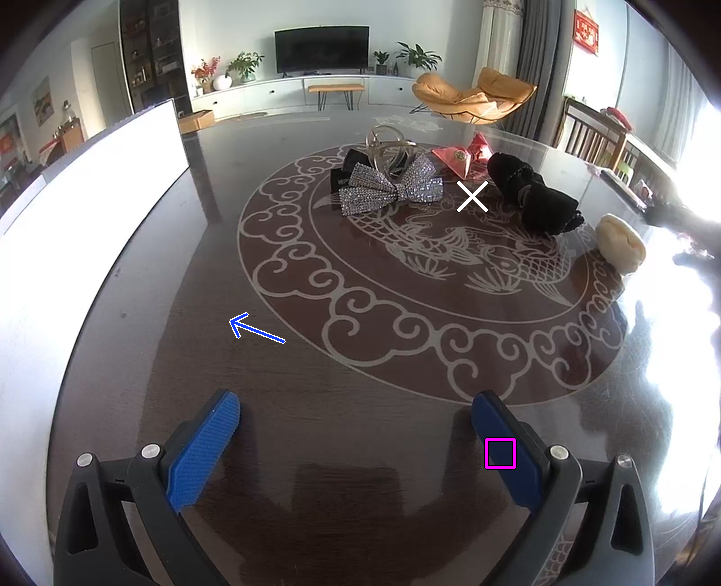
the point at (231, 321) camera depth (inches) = 5.3
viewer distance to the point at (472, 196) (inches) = 8.6
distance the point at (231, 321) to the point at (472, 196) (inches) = 8.6
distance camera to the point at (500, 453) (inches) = 3.0
